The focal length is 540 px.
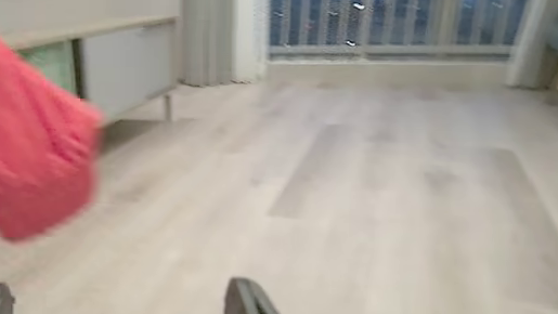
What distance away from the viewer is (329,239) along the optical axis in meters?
1.545

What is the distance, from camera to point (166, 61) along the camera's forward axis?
2612 mm

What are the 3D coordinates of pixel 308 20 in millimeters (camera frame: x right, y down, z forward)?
(177, -946, 4112)

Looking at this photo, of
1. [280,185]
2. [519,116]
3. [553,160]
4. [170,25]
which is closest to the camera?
[280,185]

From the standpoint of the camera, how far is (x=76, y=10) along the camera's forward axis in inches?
96.11

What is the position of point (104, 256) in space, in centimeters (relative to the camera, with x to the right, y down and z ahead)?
(-44.6, 26.1, 135.9)

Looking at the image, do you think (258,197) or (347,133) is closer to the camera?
(258,197)

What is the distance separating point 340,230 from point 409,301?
378 mm

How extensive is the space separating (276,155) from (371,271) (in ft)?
3.260

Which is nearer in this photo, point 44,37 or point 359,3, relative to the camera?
point 44,37

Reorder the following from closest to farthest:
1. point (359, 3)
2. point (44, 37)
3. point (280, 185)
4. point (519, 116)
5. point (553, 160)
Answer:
point (44, 37) < point (280, 185) < point (553, 160) < point (519, 116) < point (359, 3)

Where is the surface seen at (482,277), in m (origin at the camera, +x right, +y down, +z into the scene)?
(0.449, 0.283, 1.397)

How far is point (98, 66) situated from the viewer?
6.612 ft

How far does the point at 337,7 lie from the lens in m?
4.083

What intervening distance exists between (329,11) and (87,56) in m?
2.458

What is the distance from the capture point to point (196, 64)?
3789mm

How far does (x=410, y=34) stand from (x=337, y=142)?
1823mm

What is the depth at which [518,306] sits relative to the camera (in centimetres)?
127.9

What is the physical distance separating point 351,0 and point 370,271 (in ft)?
9.833

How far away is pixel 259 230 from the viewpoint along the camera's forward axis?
5.175 ft

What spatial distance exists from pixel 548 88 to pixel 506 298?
8.676 ft

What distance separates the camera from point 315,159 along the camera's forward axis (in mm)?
2261
